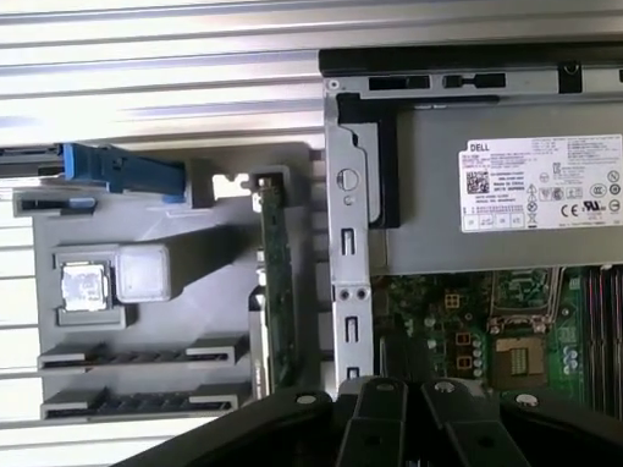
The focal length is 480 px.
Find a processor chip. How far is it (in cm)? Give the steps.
Position in the image: (83, 286)
Opposite edges: (86, 262), (86, 311)
Size in pixels = 311 − 262 = 49 px
True size ≈ 3.7 cm
Distance from the camera = focal length × true size / size in pixels = 480 × 3.7 / 49 = 36.2 cm
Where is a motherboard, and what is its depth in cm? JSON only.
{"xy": [431, 320], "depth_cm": 36.2}
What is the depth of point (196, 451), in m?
0.09
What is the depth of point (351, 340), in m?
0.21
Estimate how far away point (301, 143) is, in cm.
37.6
